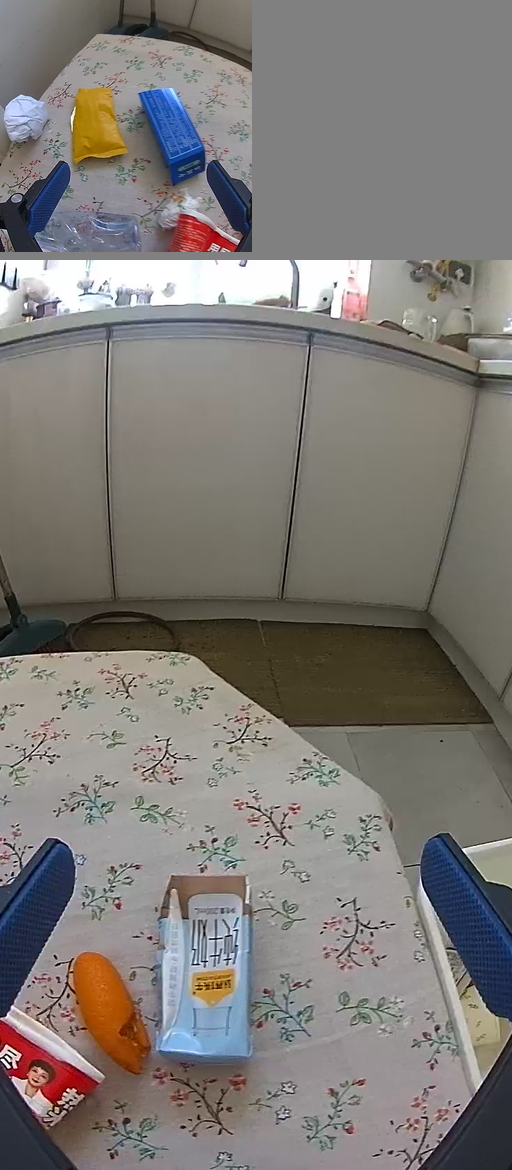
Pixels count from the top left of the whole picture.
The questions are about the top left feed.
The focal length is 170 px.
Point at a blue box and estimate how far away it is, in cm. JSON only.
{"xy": [172, 129], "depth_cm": 22.0}
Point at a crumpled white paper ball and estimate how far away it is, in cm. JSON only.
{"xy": [24, 118], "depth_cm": 19.5}
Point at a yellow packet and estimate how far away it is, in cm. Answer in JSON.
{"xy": [95, 125], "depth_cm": 23.6}
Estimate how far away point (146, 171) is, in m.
0.229
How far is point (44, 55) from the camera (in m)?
0.415
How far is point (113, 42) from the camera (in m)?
0.381
